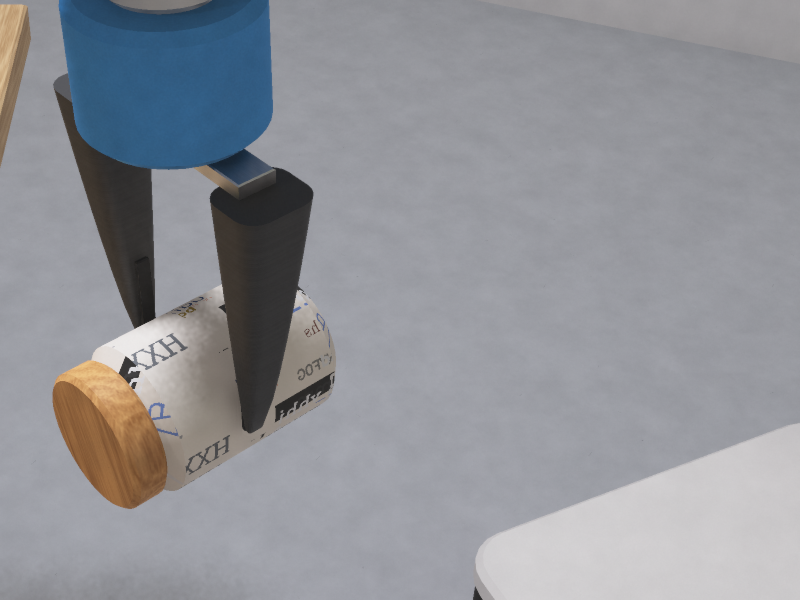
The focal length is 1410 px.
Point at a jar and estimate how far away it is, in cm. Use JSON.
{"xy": [180, 398], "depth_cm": 50.8}
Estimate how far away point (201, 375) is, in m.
0.515
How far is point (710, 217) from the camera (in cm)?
248.4
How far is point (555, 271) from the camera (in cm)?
232.9
